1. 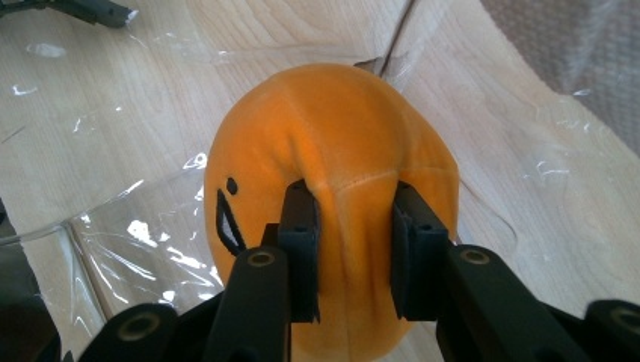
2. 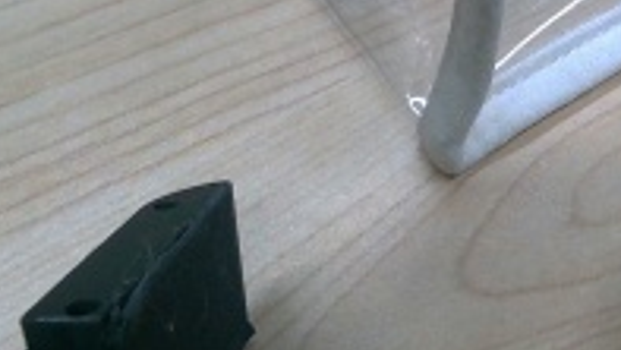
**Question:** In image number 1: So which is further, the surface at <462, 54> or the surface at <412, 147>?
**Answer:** the surface at <462, 54>

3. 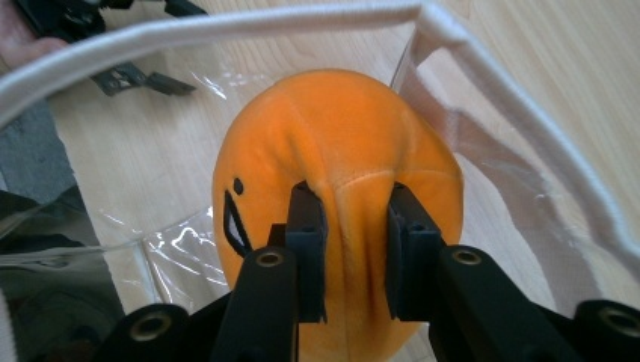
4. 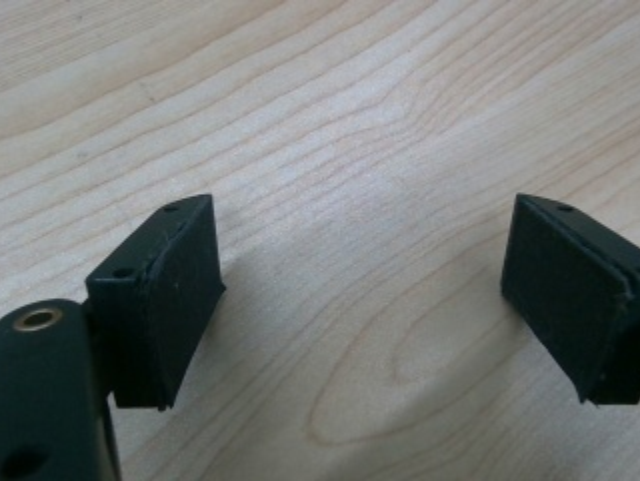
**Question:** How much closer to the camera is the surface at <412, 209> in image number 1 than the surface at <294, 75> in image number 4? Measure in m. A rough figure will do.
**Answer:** 0.05 m

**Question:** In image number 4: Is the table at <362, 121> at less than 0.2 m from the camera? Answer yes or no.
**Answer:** yes

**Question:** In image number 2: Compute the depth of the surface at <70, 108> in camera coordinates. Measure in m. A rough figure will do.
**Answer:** ~0.13 m

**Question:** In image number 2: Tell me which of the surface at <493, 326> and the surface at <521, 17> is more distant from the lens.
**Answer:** the surface at <521, 17>

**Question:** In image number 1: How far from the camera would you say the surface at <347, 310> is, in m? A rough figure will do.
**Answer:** ~0.09 m

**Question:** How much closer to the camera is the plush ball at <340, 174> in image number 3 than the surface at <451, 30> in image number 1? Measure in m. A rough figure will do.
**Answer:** 0.13 m

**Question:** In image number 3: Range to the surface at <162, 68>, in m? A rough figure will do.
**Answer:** ~0.33 m

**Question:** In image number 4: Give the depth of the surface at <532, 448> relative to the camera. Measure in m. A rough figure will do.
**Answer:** ~0.09 m

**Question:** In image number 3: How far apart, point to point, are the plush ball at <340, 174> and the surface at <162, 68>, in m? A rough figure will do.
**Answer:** ~0.30 m

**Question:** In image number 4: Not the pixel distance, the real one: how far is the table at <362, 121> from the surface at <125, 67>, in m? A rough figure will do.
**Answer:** ~0.07 m

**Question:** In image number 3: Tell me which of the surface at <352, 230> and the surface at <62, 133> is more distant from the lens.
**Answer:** the surface at <62, 133>

